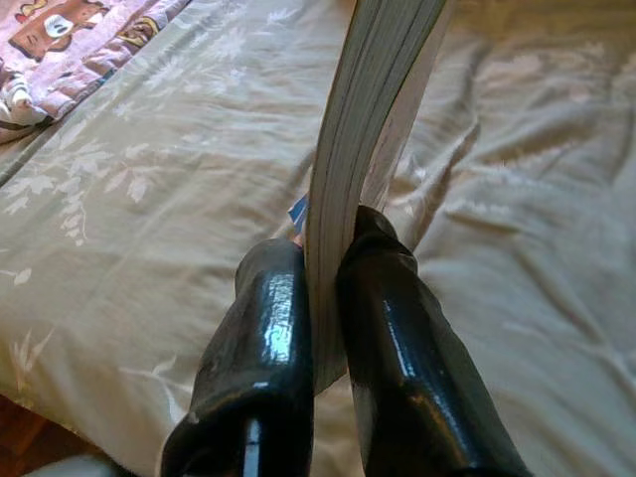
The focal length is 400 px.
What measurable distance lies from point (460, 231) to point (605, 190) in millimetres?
124

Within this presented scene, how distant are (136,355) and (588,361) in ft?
1.11

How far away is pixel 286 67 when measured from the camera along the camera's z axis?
1.820 ft

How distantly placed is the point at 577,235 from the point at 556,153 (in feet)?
0.31

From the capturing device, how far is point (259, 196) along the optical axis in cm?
41.0

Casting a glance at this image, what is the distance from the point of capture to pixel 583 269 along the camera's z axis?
285 millimetres

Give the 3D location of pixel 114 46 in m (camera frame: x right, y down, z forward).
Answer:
(-0.337, -0.322, 0.673)

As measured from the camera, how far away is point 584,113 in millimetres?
376

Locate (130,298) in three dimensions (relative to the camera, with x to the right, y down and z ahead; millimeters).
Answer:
(-171, 59, 373)

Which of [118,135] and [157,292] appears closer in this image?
[157,292]

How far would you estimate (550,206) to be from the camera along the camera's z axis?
324 millimetres

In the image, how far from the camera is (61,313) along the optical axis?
0.39m

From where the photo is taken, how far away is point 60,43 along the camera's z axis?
75.4cm

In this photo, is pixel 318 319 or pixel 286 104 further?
pixel 286 104

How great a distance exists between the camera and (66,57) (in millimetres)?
700

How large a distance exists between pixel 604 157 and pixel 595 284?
5.33 inches

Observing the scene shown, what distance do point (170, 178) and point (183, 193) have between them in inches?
1.48

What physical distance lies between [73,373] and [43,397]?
0.04 m

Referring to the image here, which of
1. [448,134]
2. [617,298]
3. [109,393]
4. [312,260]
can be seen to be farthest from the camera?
[448,134]

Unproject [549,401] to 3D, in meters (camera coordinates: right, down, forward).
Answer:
(0.146, 0.103, 0.244)

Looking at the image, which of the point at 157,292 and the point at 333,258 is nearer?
the point at 333,258

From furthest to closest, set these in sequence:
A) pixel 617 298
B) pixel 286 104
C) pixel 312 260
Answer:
pixel 286 104
pixel 617 298
pixel 312 260

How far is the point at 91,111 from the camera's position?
0.60 meters
